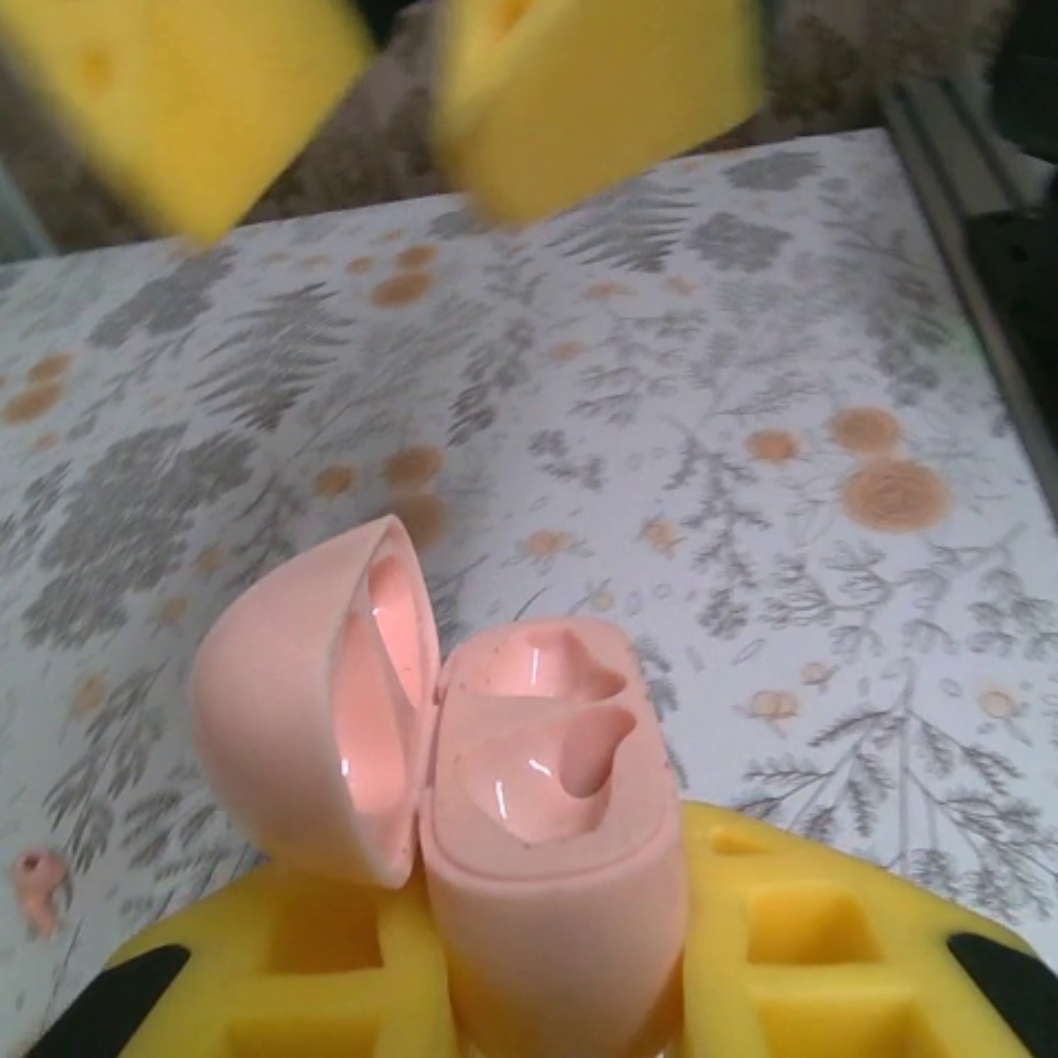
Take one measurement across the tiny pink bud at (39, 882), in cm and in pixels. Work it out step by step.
Real size ≈ 2.8 cm
Edges: (39, 849), (39, 935)
Apparent size = 935 - 849 = 86 px
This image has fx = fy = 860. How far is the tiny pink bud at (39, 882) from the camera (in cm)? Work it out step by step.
Depth = focal length · real size / apparent size = 860 · 2.8 / 86 = 28.0 cm
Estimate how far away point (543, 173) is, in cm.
8.8
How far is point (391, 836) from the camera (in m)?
0.06
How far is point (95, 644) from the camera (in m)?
0.36
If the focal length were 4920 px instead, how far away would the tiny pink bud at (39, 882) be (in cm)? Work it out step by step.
Depth = focal length · real size / apparent size = 4920 · 2.8 / 86 = 160.2 cm
